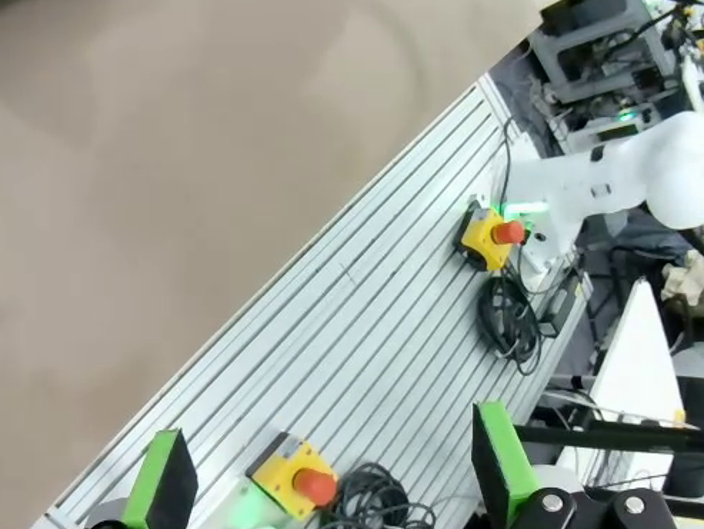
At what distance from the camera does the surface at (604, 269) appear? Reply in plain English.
108.7 inches from the camera.
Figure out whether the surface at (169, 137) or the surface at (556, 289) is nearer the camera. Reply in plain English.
The surface at (169, 137) is nearer the lens.
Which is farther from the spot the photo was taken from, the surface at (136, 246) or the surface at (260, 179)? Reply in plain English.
The surface at (260, 179) is the farther one.
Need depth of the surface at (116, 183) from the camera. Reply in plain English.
Roughly 15.5 inches.
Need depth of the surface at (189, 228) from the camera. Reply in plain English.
17.0 inches from the camera.
